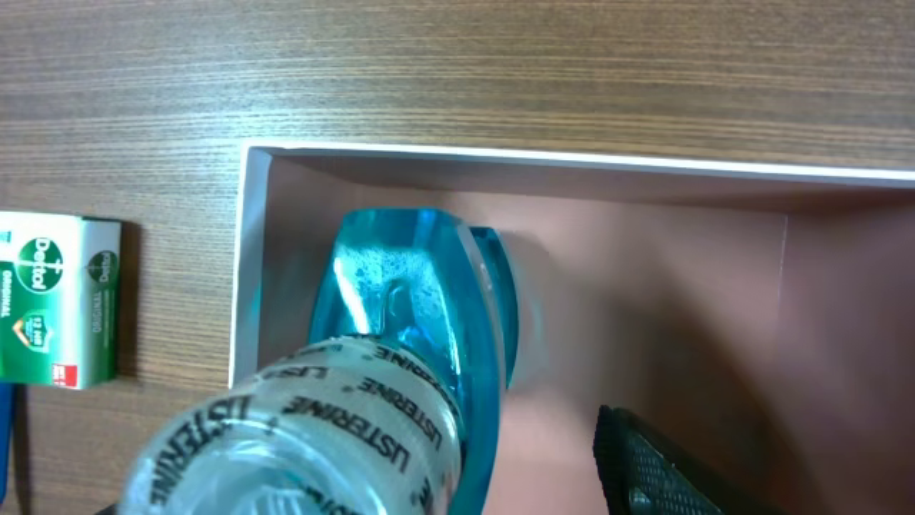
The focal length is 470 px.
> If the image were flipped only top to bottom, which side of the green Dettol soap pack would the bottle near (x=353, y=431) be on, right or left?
Right.
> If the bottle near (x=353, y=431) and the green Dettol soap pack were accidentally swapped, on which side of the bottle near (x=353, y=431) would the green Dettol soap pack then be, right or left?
Right.
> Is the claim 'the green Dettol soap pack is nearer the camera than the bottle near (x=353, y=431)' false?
Yes.
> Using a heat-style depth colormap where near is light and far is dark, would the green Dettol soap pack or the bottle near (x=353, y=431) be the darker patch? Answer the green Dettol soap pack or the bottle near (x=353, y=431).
The green Dettol soap pack.
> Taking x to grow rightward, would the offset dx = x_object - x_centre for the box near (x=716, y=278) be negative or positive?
Positive.
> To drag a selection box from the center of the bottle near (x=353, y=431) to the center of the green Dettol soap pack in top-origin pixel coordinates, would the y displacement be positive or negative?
Negative.
